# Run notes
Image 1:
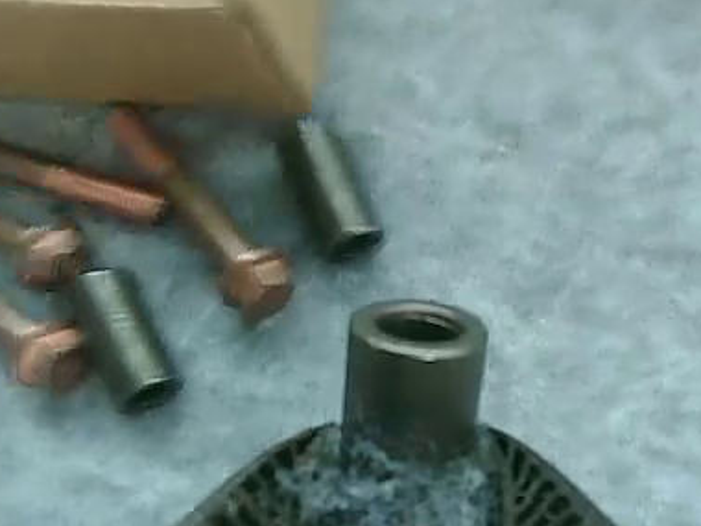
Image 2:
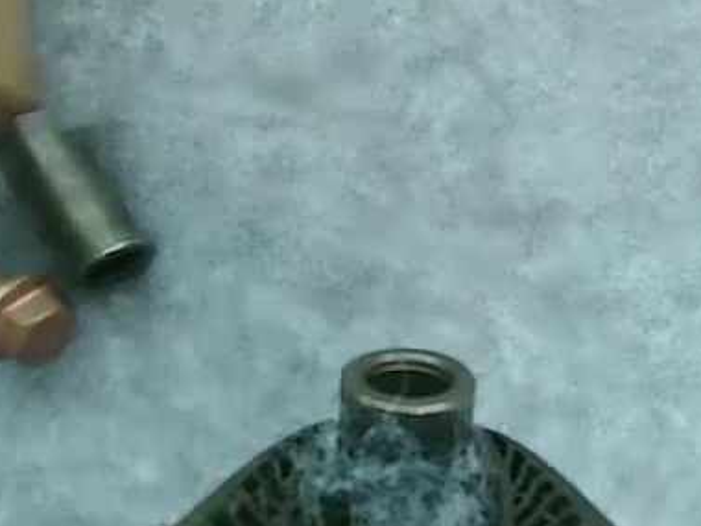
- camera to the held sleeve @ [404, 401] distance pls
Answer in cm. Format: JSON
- {"estimate_cm": 10.3}
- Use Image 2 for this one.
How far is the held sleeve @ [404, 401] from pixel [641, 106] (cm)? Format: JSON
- {"estimate_cm": 9.8}
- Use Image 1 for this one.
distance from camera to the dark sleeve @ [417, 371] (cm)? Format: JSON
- {"estimate_cm": 10.2}
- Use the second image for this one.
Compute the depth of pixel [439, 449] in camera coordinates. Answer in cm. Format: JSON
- {"estimate_cm": 10.3}
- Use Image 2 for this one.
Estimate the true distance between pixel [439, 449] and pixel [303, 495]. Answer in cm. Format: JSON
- {"estimate_cm": 1.9}
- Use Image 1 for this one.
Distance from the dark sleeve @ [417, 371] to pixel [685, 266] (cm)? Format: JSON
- {"estimate_cm": 12.5}
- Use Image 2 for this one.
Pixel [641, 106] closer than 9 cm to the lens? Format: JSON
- {"estimate": false}
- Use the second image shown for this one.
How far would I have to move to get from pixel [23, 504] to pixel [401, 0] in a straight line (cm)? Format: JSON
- {"estimate_cm": 13.3}
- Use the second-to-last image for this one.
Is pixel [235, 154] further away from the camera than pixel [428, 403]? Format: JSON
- {"estimate": true}
